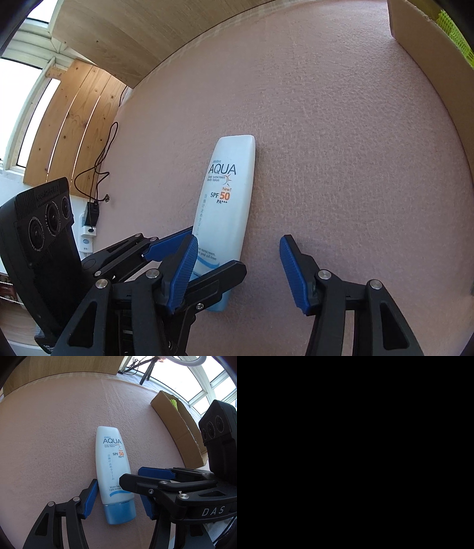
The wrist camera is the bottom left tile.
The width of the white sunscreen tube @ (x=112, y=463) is 4.7 centimeters.
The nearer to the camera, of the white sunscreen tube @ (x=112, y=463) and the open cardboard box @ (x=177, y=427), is the white sunscreen tube.
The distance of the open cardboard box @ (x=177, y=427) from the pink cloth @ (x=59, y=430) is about 29.6 centimeters.
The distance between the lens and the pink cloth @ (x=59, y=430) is 13.1 centimeters.
